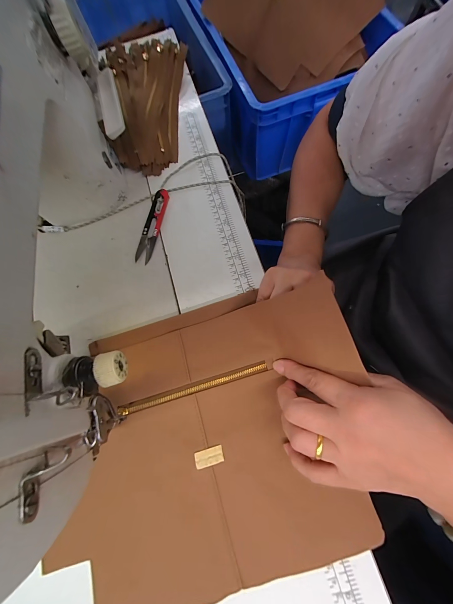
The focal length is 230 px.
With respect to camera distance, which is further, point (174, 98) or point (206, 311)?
point (174, 98)

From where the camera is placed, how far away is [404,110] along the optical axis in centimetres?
21.7

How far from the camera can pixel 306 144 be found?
0.332 metres

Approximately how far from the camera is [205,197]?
0.322m

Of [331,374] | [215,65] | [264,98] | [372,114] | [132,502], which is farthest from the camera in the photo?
[264,98]

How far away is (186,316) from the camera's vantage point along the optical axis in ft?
0.902

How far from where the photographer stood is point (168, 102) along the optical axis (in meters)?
0.358

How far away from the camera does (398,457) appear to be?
171mm

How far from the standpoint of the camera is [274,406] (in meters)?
0.242

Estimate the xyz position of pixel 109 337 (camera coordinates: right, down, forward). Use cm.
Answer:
(-14.0, 4.3, 27.7)

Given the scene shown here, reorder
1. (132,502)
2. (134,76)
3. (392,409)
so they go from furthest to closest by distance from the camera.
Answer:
1. (134,76)
2. (132,502)
3. (392,409)

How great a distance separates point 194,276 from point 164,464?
0.674 feet

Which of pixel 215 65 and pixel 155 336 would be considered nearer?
pixel 155 336

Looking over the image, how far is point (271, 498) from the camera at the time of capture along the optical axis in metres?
0.220

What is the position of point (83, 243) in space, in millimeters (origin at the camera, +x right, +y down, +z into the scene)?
(-193, -79, 315)

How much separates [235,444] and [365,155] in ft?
1.158

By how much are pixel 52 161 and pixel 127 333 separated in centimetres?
19.4

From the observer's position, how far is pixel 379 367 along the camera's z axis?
0.355 meters

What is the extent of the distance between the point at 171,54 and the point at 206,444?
542 mm

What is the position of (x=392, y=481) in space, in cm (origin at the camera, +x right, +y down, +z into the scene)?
(12.4, 13.4, 17.4)

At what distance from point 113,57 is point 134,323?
1.404 ft

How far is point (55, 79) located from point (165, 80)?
0.208m
